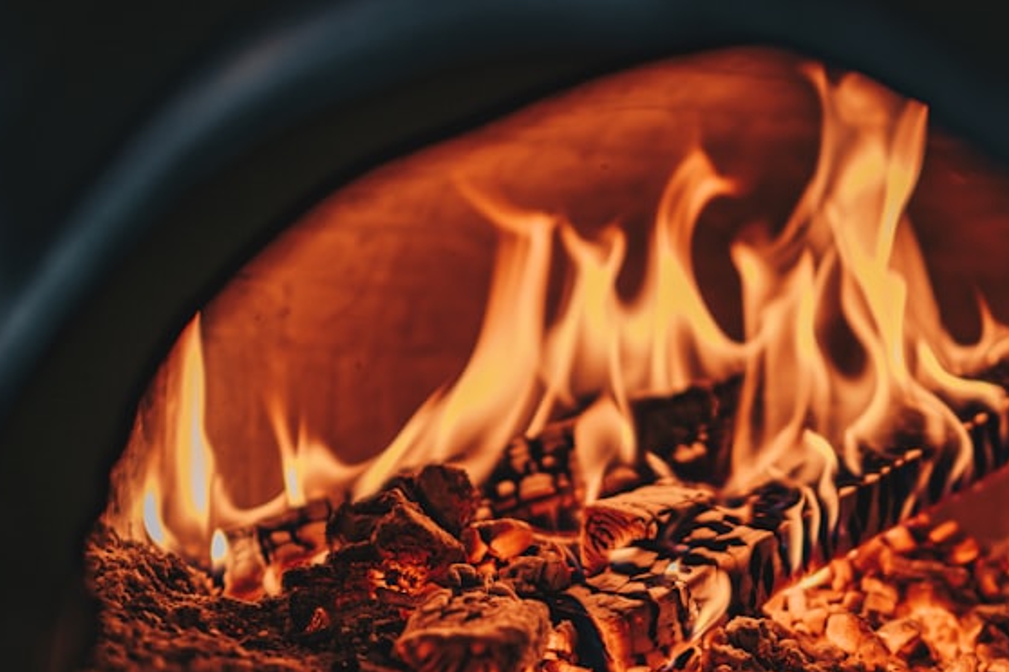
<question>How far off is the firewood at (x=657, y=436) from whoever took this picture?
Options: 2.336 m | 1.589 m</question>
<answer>1.589 m</answer>
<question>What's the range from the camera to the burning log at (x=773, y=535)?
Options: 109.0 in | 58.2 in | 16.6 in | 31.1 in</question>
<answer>58.2 in</answer>
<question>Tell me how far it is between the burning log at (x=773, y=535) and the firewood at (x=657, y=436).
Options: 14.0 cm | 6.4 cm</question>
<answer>14.0 cm</answer>
